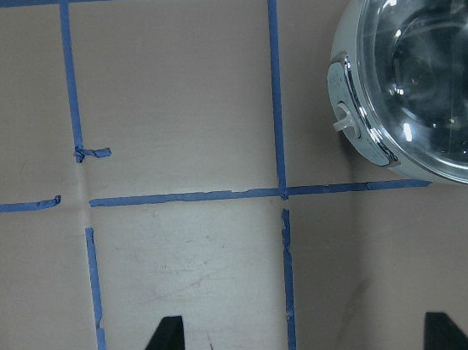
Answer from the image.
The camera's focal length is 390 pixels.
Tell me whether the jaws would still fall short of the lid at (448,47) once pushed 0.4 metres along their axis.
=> No
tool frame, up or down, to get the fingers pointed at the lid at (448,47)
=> Up
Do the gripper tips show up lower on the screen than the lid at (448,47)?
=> Yes
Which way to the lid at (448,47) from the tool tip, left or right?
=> Right
